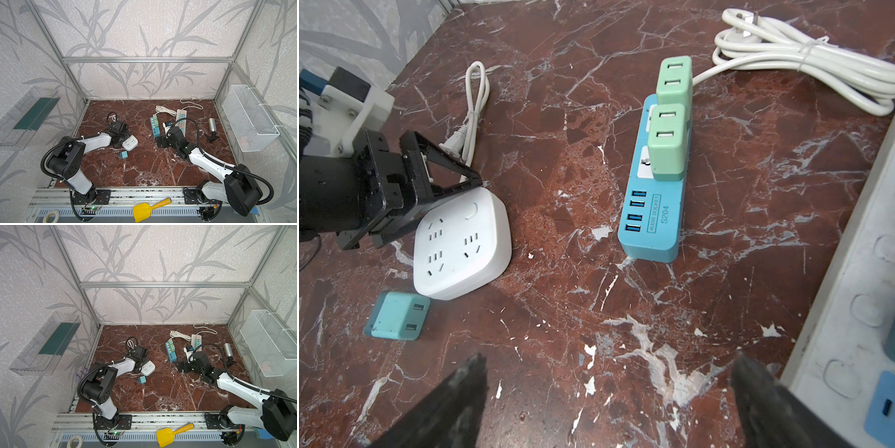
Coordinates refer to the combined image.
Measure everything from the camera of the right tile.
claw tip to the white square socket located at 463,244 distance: 0.226 metres
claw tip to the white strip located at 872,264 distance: 0.188 metres
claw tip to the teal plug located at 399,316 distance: 0.259 metres
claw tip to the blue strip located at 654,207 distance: 0.149 metres
